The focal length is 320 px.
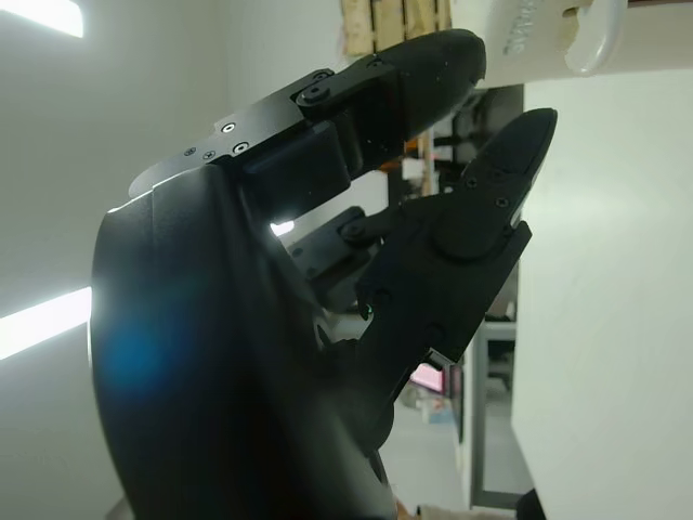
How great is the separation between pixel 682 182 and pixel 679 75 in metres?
0.08

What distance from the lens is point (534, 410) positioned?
21.99 inches

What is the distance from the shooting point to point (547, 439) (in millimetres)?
504

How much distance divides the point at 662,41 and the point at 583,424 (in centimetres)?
43.2

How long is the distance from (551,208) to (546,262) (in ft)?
0.27

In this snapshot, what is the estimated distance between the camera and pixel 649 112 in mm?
259

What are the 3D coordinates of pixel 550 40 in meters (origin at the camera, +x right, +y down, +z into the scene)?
(0.091, -0.090, 0.136)

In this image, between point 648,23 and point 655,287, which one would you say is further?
point 655,287

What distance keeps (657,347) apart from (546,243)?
240 millimetres

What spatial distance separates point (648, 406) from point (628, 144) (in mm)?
234

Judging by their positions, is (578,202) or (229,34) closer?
(578,202)

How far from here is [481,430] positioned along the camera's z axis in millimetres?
1096

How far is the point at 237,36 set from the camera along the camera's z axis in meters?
3.14

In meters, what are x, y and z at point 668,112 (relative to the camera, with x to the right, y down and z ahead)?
(0.254, -0.107, 0.238)

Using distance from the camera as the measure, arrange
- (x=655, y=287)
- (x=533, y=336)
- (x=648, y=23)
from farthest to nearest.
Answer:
(x=533, y=336)
(x=655, y=287)
(x=648, y=23)

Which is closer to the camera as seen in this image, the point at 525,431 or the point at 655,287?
the point at 655,287

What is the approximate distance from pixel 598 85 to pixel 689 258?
0.20 metres

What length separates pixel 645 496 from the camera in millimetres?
273

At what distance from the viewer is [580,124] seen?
367 mm

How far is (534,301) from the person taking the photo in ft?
1.76

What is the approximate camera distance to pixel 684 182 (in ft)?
0.74

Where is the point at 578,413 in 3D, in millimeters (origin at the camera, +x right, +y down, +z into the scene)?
(303, 204, 401)

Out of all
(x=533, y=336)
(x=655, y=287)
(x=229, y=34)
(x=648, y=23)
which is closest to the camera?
(x=648, y=23)
